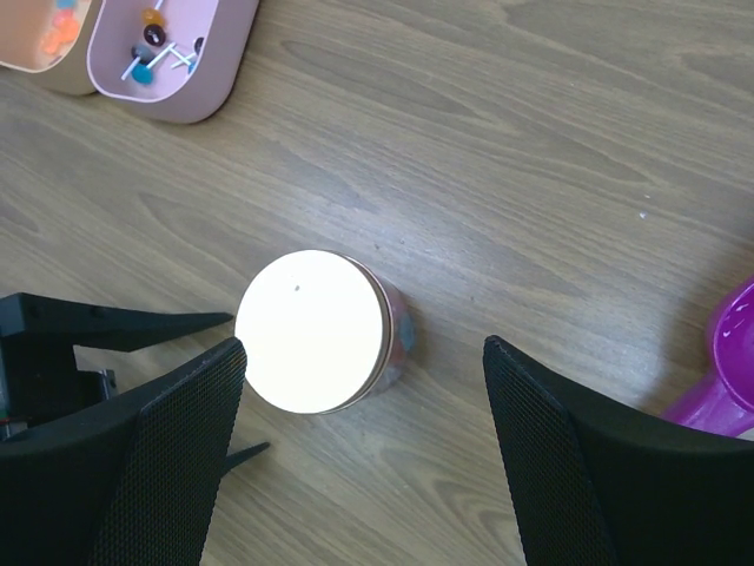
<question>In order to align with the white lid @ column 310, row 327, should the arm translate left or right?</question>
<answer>left</answer>
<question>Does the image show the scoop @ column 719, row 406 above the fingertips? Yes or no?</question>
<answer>no</answer>
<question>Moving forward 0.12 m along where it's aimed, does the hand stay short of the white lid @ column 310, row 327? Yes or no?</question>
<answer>no</answer>
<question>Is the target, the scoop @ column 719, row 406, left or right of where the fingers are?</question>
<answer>right</answer>
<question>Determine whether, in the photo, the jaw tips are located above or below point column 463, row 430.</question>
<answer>above</answer>
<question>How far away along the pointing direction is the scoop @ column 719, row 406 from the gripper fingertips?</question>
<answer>0.6 cm</answer>
